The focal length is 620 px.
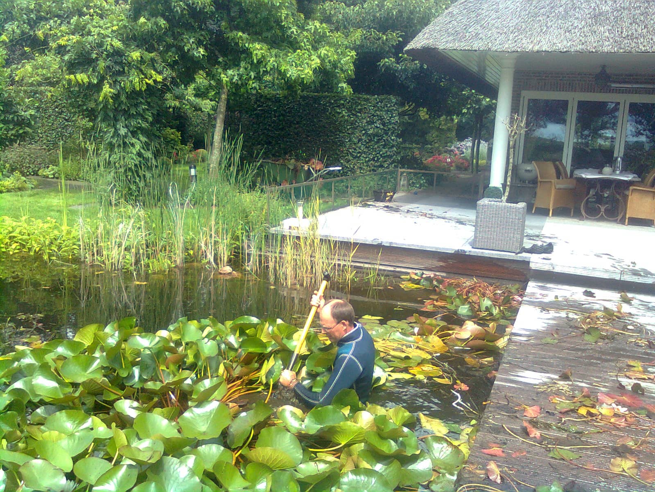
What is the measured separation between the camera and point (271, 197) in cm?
739

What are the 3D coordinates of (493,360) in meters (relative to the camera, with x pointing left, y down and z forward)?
(-1.21, 0.83, 4.49)

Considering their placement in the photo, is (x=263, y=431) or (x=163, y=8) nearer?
(x=263, y=431)

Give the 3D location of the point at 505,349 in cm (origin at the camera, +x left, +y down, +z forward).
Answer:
(-117, 68, 405)

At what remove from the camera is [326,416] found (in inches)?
111

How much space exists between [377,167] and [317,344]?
912 cm

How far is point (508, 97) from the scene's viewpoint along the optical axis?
8391mm

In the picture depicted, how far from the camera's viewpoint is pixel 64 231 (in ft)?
23.8

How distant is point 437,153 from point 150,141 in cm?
901

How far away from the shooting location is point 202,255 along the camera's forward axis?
7.07 meters

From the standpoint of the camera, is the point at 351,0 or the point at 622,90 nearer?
the point at 622,90

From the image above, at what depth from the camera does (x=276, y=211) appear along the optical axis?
287 inches

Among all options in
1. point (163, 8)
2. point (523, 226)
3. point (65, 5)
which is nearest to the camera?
point (523, 226)

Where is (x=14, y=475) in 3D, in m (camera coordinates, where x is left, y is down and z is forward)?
(1.19, 0.87, 2.34)

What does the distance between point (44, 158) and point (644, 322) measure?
1276 centimetres

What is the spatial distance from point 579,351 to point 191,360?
247cm

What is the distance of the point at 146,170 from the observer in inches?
372

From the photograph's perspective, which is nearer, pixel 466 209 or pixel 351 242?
pixel 351 242

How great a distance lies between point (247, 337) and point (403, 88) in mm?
11807

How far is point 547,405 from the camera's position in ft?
10.5

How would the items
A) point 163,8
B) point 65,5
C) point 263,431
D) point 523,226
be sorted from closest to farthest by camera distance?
1. point 263,431
2. point 523,226
3. point 163,8
4. point 65,5

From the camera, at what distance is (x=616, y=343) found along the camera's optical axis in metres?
4.20

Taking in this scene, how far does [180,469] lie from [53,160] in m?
12.9
